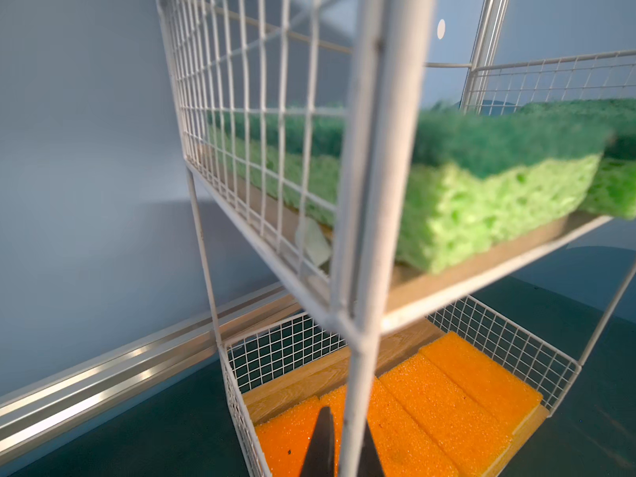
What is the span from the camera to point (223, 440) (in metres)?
0.249

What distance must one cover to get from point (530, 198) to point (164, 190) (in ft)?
0.924

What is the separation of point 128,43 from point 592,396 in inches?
22.39

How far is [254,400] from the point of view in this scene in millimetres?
279

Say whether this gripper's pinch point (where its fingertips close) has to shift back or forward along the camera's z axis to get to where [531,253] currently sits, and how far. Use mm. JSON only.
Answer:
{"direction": "back", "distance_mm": 19}

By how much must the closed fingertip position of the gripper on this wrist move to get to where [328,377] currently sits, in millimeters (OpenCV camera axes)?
(6, 95, 207)

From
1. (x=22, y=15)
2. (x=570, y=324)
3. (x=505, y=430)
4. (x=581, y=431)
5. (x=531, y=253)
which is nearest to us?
(x=531, y=253)

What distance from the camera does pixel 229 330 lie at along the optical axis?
0.968 feet

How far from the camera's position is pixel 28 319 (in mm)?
233

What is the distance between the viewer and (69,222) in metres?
0.231

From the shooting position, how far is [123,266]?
0.862 feet

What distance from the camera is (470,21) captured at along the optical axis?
0.476m

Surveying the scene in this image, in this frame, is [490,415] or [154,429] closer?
[490,415]

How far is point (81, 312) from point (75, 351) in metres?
0.036

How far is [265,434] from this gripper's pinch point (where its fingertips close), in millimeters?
202

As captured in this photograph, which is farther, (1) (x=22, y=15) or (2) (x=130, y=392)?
(2) (x=130, y=392)

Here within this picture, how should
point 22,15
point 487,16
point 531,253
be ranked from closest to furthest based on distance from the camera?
point 531,253, point 22,15, point 487,16

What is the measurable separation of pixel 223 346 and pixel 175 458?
0.303ft

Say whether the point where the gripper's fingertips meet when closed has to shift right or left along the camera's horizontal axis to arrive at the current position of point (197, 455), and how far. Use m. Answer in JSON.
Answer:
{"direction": "left", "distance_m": 0.113}

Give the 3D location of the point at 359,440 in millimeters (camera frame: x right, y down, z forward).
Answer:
(10, 43, 59)

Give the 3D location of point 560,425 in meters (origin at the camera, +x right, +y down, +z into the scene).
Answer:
(0.259, 0.186, 0.255)

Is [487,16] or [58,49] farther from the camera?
[487,16]

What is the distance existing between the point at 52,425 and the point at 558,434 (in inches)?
18.17

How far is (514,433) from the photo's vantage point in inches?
8.99

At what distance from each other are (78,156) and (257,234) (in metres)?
0.219

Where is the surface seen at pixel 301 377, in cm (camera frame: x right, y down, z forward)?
(-1.8, 14.9, 30.1)

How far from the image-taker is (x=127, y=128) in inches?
9.23
